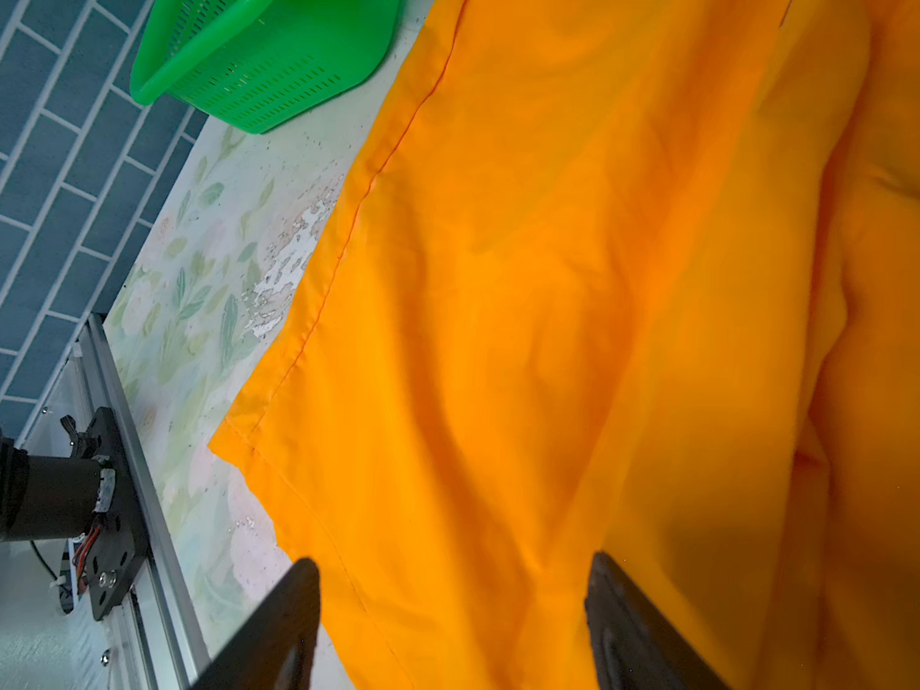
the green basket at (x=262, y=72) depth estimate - 0.31 m
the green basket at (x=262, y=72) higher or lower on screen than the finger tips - higher
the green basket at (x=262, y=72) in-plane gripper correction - 0.13 m to the left, then 0.12 m up
